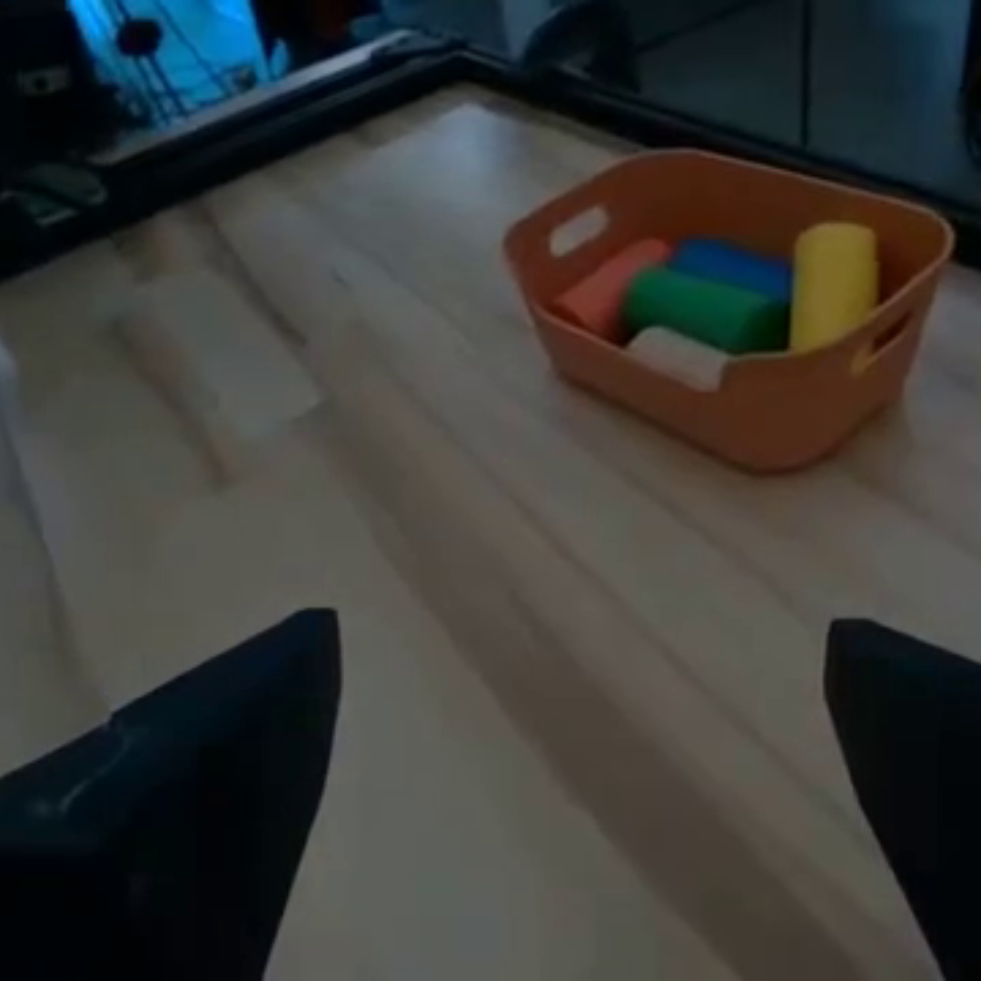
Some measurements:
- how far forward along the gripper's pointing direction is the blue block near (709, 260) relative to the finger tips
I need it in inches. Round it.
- 11 inches ahead.
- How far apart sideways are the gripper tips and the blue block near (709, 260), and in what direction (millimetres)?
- 70 millimetres right, more or less.
